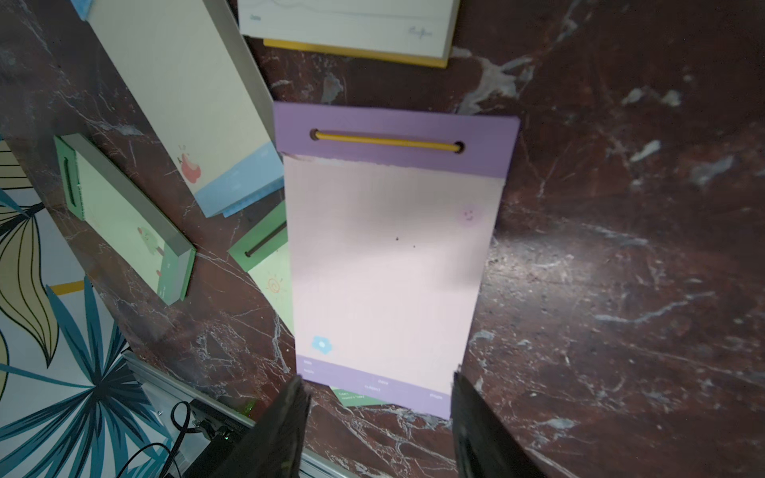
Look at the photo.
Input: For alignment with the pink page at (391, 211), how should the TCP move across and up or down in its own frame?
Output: right by 0.6 cm, up by 4.5 cm
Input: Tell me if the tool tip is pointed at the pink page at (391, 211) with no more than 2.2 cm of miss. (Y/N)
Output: N
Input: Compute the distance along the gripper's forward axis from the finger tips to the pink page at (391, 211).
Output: 4.3 cm
